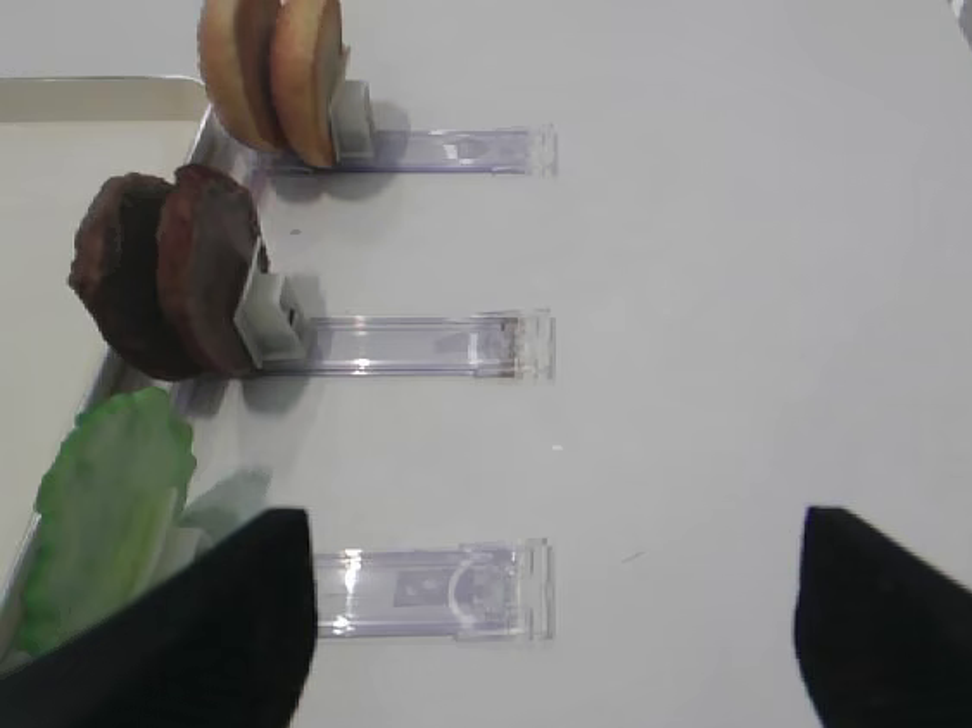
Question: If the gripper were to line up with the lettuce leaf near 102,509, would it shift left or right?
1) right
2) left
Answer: 2

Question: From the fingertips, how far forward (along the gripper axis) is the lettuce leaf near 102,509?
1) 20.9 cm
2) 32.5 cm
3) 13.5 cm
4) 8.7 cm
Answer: 3

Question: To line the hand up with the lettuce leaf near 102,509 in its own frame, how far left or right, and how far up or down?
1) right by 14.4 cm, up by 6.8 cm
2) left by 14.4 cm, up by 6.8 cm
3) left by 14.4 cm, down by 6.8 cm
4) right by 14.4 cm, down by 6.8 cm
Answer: 3

